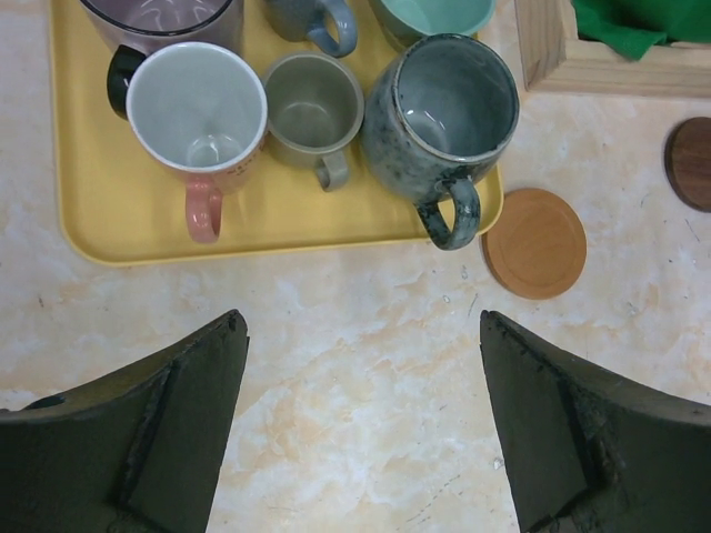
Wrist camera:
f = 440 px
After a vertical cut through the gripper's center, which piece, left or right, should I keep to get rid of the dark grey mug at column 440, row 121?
left

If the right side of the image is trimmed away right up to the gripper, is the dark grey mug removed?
yes

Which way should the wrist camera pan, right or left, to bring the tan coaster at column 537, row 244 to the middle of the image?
right

